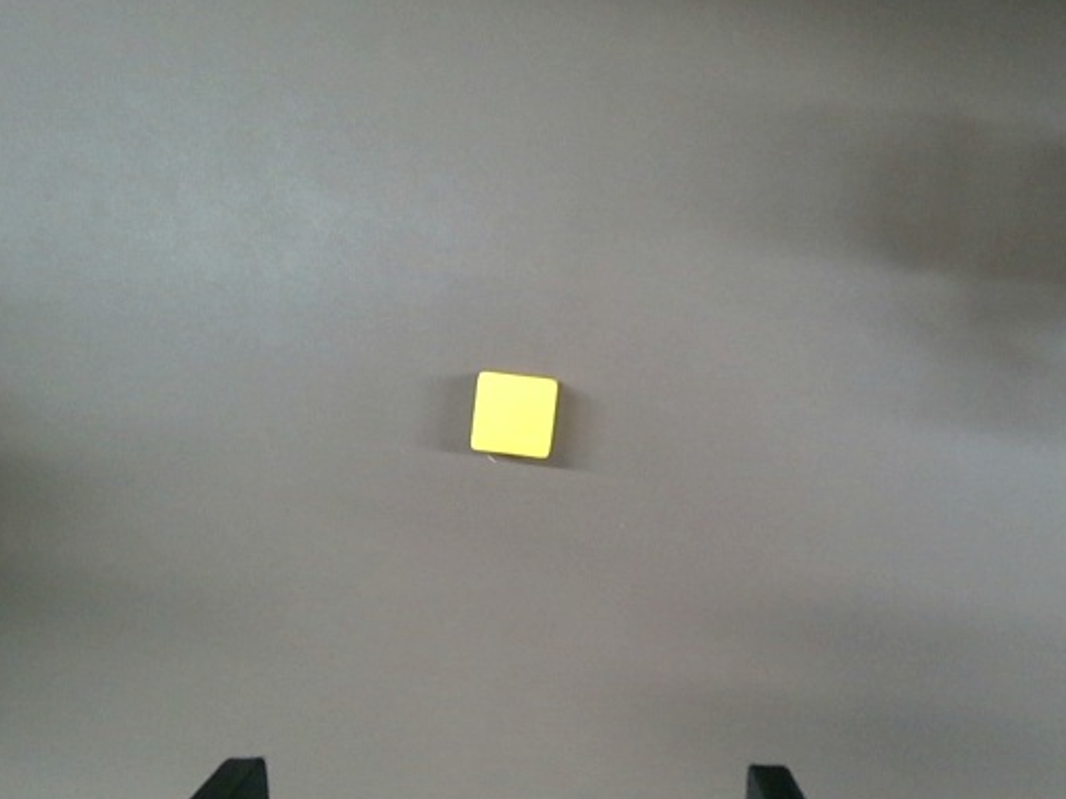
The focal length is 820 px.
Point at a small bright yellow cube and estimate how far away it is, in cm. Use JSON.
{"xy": [514, 402], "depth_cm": 51.3}
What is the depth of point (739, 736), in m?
0.59
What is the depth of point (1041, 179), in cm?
53.5
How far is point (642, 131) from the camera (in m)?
0.53
